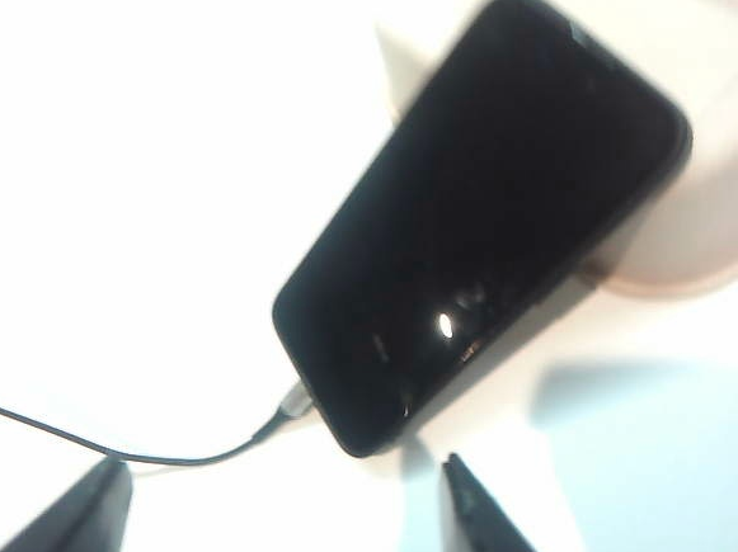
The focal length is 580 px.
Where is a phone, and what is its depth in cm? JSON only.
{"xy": [530, 144], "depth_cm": 17.6}
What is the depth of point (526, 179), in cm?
17.7
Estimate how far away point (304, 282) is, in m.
0.237
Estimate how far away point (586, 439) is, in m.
0.199
